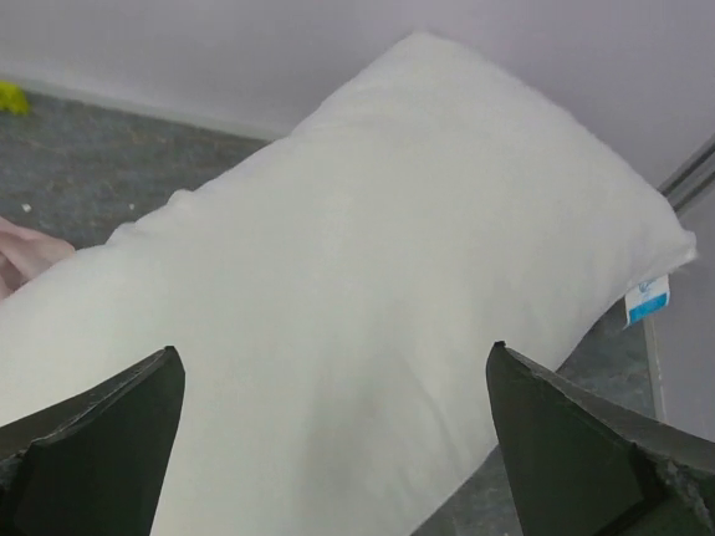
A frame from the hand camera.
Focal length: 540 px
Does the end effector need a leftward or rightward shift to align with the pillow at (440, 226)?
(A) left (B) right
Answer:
(B) right
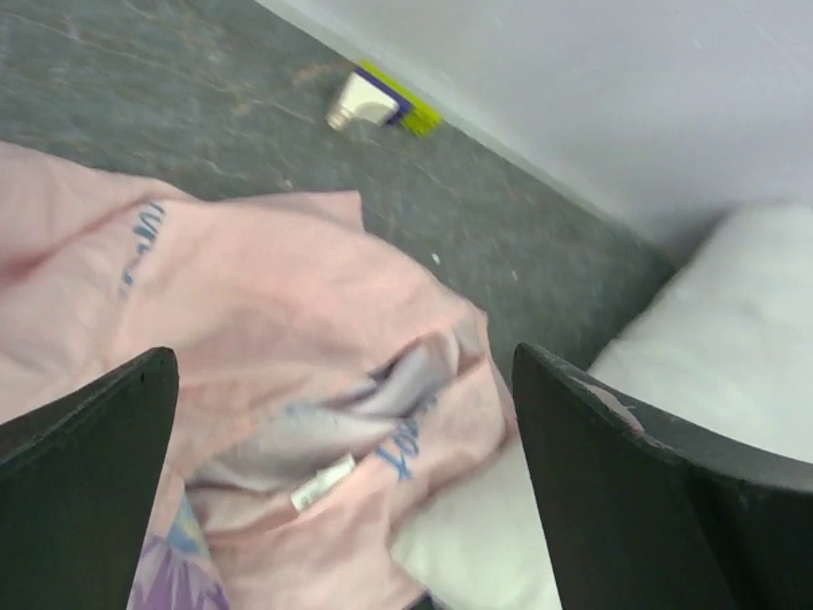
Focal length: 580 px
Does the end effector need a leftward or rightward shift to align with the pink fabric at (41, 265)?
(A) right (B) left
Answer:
(B) left
